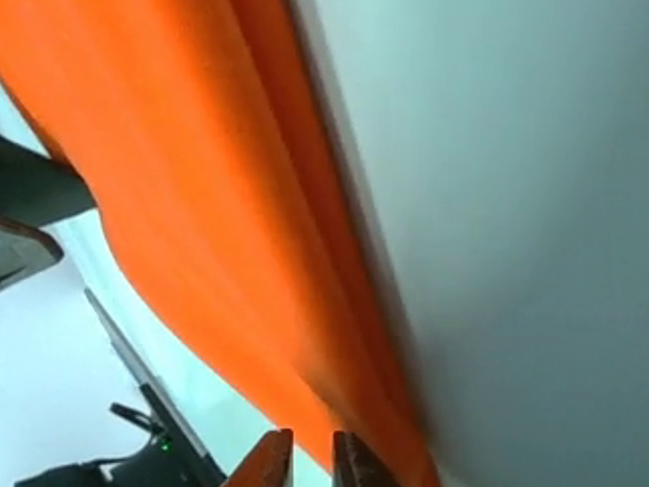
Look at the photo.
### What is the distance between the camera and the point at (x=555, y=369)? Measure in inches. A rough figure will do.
roughly 4 inches

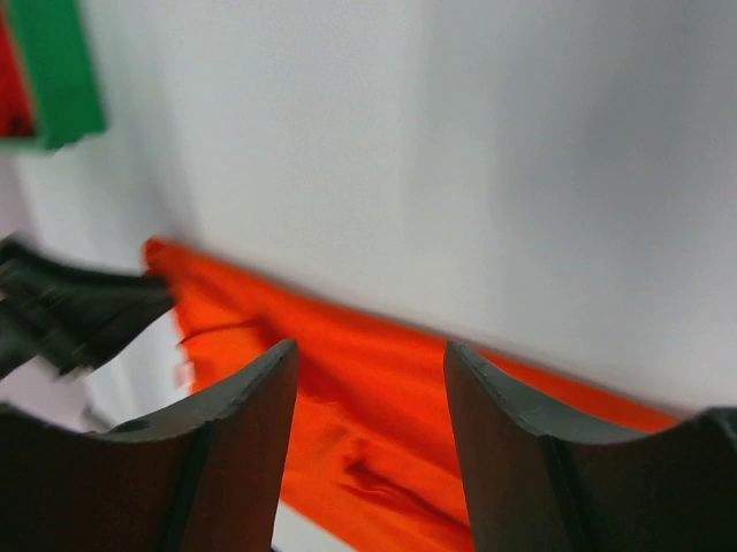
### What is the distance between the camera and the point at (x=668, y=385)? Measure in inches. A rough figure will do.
roughly 9 inches

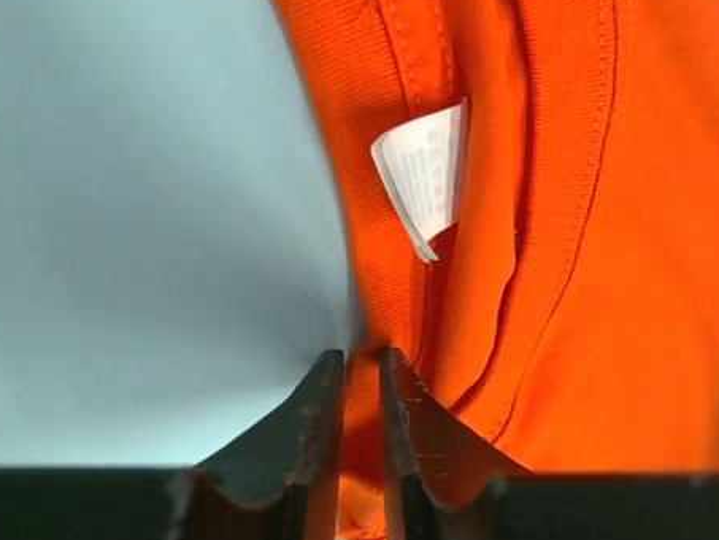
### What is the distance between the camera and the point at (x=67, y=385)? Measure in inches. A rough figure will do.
roughly 5 inches

